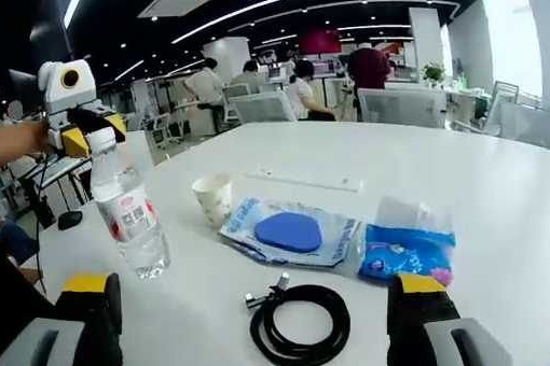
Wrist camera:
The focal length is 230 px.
Q: To bring the paper cup to the blue tissue pack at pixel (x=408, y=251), should the robot move it toward the left or the right side of the image?
A: right
Q: Robot gripper fingers open to 3 centimetres: is the paper cup too wide to fit between them? Write 1 for yes and 0 for no.
A: 1
Q: Does the paper cup lie farther from the camera than the blue tissue pack, or closer to it?
A: farther
